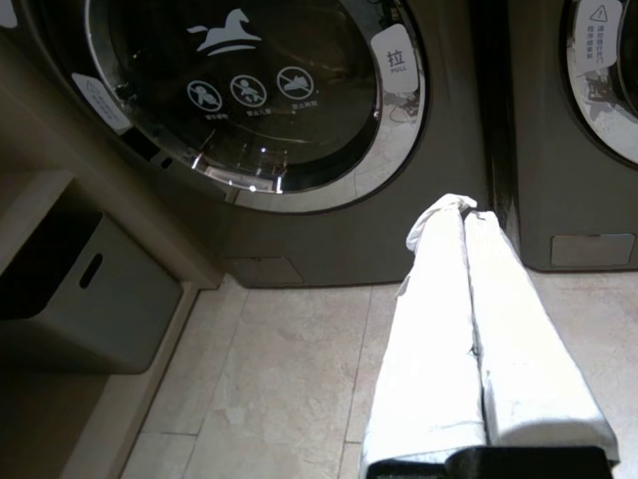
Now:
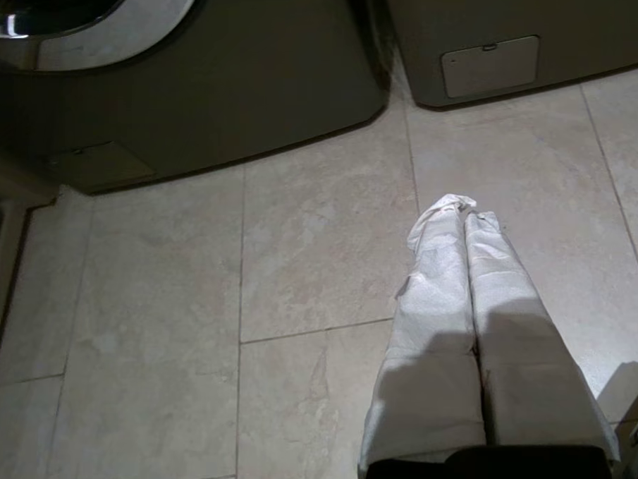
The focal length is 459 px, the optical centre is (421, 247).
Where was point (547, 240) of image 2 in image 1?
[625, 406]
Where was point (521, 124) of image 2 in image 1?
[611, 297]
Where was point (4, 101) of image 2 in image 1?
[229, 224]
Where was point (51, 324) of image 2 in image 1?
[196, 389]
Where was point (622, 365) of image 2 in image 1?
out of view
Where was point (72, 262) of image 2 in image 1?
[222, 340]
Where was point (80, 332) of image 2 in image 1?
[216, 401]
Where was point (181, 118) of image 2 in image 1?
[341, 250]
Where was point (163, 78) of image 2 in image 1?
[341, 225]
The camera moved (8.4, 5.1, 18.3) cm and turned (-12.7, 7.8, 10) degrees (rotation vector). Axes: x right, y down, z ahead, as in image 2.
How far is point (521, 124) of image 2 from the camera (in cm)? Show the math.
Same point in image 1: (611, 297)
Lens distortion: small
Without the rotation = (611, 297) rotated by (12.7, -7.8, -10) degrees = (539, 168)
Shift in y = 168 - 124 = 44 px
Pixels from centre = 168 - 247 = -79 px
Depth = (focal length * move down - pixels from centre * move ahead) / shift = (459 * 5.1 - (-79) * 18.3) / 44 = (2340.9 - (-1445.7)) / 44 = 3786.6 / 44 = 86.1 cm
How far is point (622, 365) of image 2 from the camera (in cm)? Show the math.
Same point in image 1: out of view, so can't triangulate
Depth by eye: about 68.1 cm
